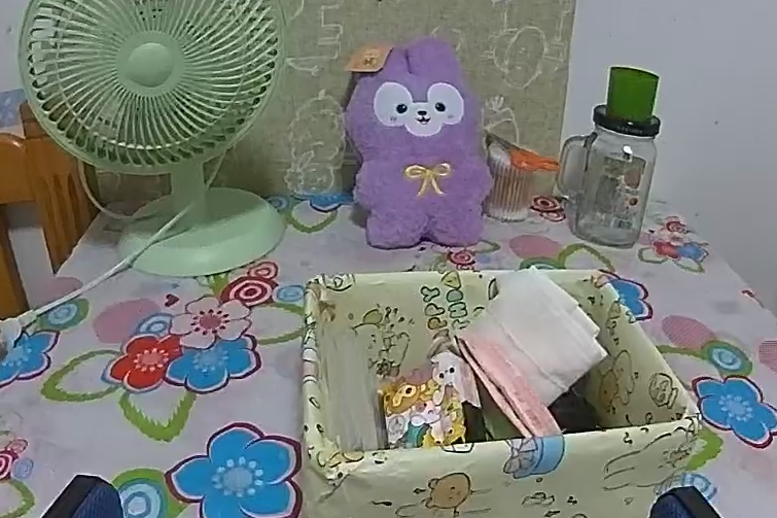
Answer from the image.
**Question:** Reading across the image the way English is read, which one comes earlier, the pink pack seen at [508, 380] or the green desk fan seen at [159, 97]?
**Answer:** the green desk fan

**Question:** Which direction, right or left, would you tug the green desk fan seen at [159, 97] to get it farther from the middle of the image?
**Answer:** left

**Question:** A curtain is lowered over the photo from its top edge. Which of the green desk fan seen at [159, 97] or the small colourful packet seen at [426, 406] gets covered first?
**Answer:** the green desk fan

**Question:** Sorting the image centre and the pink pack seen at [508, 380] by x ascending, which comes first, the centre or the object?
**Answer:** the centre

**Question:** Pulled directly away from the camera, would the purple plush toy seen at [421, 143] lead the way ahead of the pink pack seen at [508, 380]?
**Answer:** yes

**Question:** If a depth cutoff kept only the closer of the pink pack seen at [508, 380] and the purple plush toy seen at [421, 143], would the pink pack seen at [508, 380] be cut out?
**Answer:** no

